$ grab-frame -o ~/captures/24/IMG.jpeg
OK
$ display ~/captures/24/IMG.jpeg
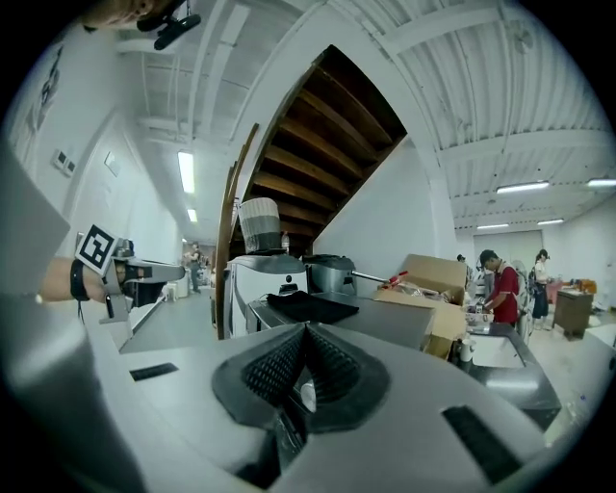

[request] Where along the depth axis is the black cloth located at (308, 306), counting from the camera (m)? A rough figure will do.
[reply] 0.6 meters
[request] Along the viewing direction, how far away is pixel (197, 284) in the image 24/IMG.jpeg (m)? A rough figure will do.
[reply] 3.4 meters
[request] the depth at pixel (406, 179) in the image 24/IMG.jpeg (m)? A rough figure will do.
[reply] 1.4 meters
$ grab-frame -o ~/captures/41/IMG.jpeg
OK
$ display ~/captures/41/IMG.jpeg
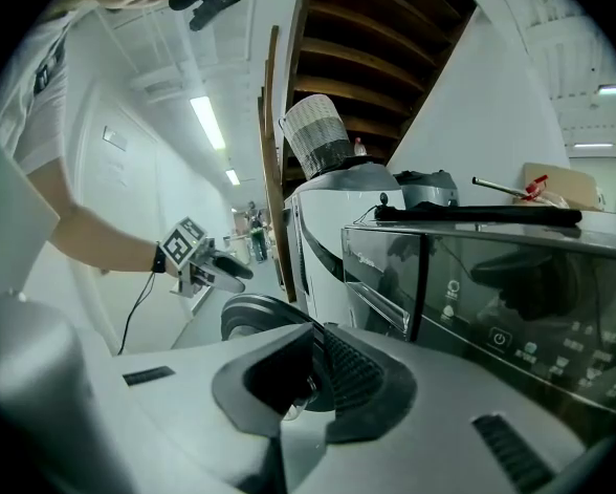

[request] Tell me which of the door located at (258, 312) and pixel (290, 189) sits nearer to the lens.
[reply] the door located at (258, 312)
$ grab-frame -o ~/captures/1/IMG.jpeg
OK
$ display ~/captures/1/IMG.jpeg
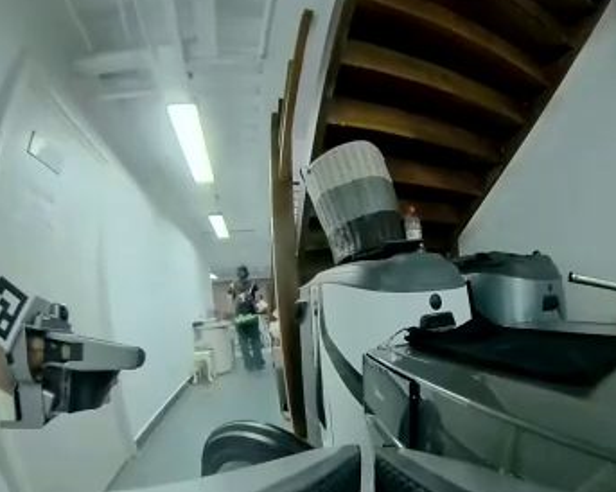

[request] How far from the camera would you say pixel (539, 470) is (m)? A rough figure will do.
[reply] 0.1 meters
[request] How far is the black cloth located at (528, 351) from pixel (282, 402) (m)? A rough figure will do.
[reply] 2.1 meters
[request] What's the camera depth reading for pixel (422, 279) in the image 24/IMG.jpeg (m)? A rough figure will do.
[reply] 1.1 meters
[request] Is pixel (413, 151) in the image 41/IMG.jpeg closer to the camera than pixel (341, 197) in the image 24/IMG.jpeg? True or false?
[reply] true
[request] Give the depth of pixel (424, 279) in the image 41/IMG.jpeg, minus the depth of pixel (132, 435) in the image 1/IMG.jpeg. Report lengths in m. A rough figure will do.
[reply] -1.4 meters
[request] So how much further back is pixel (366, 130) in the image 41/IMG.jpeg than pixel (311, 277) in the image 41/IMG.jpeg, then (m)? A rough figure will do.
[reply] 0.4 meters
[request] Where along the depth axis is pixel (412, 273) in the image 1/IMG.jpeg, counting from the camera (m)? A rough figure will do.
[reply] 0.8 meters
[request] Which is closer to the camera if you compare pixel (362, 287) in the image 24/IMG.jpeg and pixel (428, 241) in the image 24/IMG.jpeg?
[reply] pixel (428, 241) in the image 24/IMG.jpeg
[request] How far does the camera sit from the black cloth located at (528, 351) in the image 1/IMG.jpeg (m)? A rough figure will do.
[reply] 0.3 meters
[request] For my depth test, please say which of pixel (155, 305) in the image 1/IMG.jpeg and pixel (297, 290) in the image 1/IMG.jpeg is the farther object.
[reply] pixel (155, 305) in the image 1/IMG.jpeg
